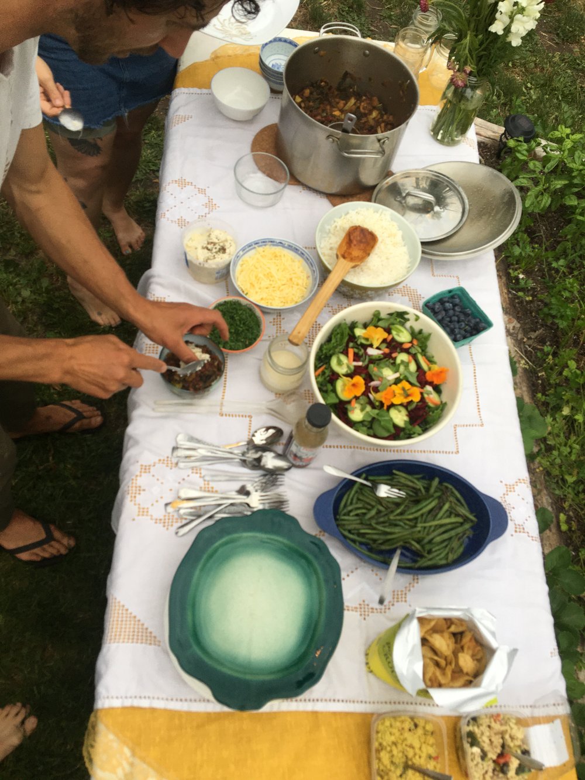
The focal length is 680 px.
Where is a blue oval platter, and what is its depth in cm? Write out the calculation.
Position in the image: (469, 493)
Endpoints: (316, 502), (506, 522)
Apparent size = √((506 - 316)² + (522 - 502)²) = 191 px
Physical size ≈ 34.1 cm
Distance from the camera = focal length · physical size / apparent size = 680 · 34.1 / 191 = 121.4 cm
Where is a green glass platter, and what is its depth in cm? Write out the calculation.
Position in the image: (254, 609)
Endpoints: (234, 709), (276, 509)
Apparent size = √((276 - 234)² + (709 - 509)²) = 204 px
Physical size ≈ 32.6 cm
Distance from the camera = focal length · physical size / apparent size = 680 · 32.6 / 204 = 108.7 cm
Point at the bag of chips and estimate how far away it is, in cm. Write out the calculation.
Position in the image: (443, 657)
Endpoints: (370, 648), (510, 665)
Apparent size = √((510 - 370)² + (665 - 648)²) = 141 px
Physical size ≈ 21.4 cm
Distance from the camera = focal length · physical size / apparent size = 680 · 21.4 / 141 = 103.2 cm
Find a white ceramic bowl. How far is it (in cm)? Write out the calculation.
Position in the image: (434, 349)
Endpoints: (329, 320), (457, 405)
Apparent size = √((457 - 329)² + (405 - 320)²) = 154 px
Physical size ≈ 29.2 cm
Distance from the camera = focal length · physical size / apparent size = 680 · 29.2 / 154 = 128.9 cm
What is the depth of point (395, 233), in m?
1.44
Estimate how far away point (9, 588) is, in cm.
176.9
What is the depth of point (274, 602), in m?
1.10
